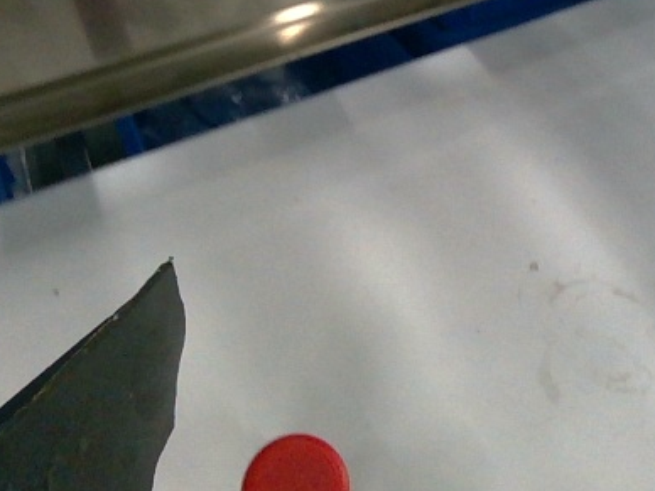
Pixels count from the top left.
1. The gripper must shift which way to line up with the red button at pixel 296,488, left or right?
left
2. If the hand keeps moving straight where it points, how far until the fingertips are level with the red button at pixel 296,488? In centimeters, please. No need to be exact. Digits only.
7
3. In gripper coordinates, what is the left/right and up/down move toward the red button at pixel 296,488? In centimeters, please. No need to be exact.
left: 4 / down: 15
